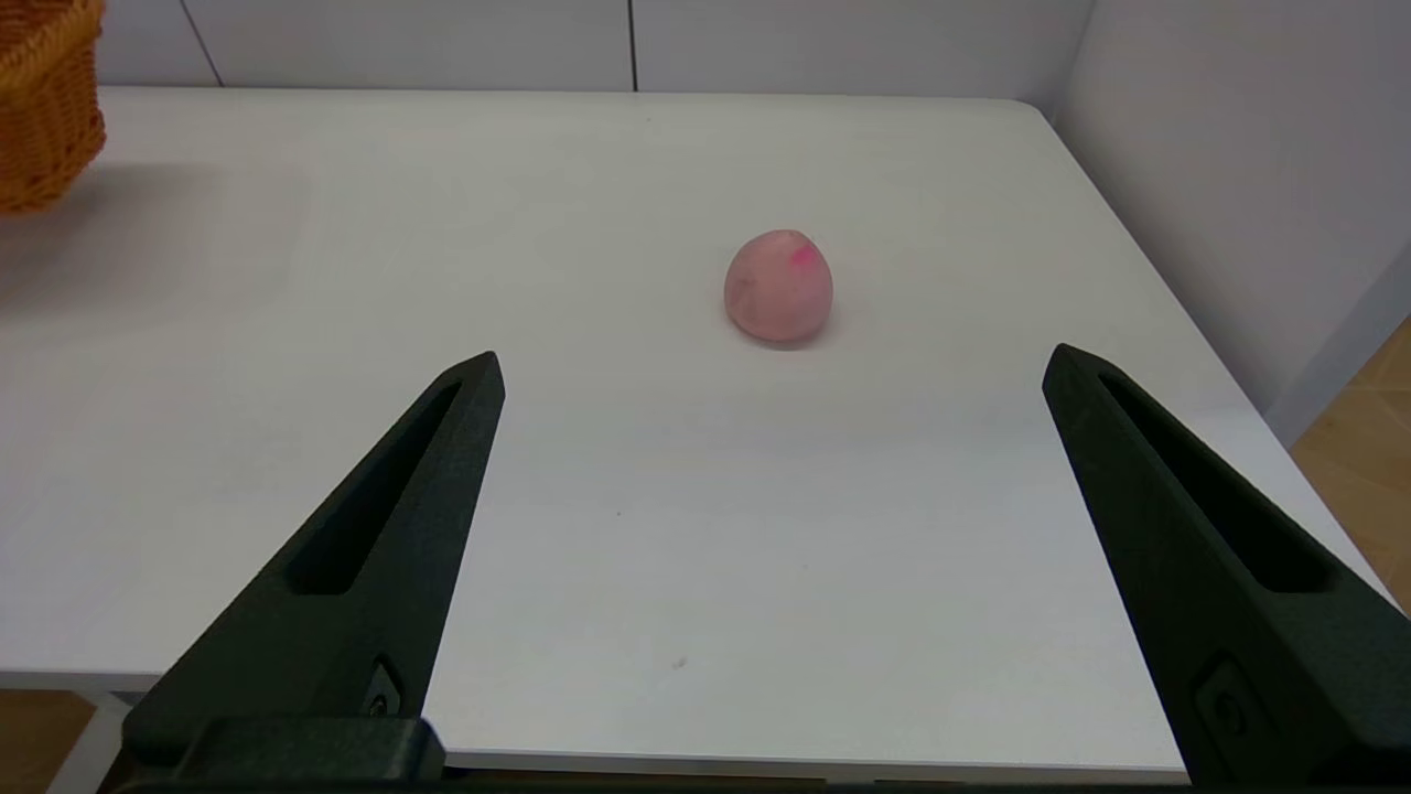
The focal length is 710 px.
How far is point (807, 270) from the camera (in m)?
0.373
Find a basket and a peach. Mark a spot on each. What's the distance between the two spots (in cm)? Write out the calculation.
Basket: at (45, 99), depth: about 42.5 cm
Peach: at (776, 283), depth: about 37.1 cm
Offset in the image plane: about 44.7 cm
Depth offset = 42.5 - 37.1 = 5.4 cm
Total distance = sqrt(offset in the image plane^2 + depth offset^2) = sqrt(44.7^2 + 5.4^2) = 45.0 cm
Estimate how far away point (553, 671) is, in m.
0.254
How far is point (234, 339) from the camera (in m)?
0.394
